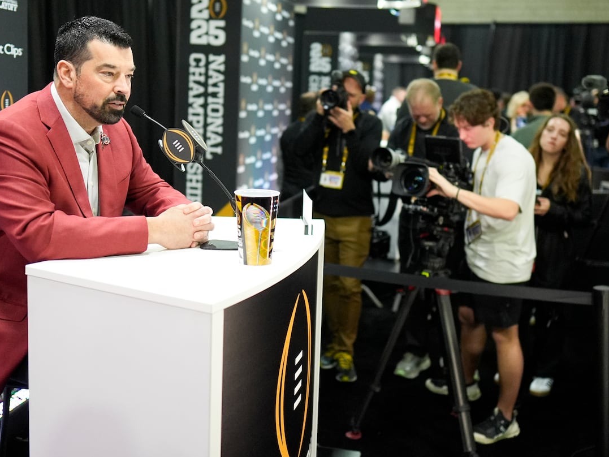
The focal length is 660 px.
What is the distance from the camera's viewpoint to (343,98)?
335 centimetres

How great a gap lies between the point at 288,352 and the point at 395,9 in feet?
18.2

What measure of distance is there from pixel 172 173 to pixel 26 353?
5.81 m

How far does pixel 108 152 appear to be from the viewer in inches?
64.1

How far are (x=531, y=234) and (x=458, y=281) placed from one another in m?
0.55

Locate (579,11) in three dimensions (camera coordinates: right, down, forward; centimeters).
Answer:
(395, -311, 924)

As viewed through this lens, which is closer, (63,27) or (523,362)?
(63,27)

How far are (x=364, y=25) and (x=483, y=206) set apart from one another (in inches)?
227

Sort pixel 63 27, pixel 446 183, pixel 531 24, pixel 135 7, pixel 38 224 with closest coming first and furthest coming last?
pixel 38 224, pixel 63 27, pixel 446 183, pixel 135 7, pixel 531 24

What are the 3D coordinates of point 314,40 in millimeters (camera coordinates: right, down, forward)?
(130, -2520, 8779)

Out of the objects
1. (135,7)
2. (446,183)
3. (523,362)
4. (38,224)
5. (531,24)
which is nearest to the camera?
(38,224)

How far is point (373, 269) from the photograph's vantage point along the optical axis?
7.72 feet

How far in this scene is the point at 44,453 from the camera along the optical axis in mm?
1286

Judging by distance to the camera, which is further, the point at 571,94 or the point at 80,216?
the point at 571,94

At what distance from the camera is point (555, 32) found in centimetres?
919

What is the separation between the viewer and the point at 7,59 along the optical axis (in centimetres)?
260

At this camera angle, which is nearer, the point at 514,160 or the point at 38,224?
the point at 38,224

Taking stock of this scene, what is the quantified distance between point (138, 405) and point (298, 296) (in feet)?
1.35

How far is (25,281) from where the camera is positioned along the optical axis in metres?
1.50

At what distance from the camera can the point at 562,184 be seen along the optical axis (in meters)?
3.04

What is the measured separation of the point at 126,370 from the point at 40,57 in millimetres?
4941

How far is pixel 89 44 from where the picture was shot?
1447 millimetres

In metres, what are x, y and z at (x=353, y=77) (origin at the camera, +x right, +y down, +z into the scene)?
(0.28, -0.86, 3.75)
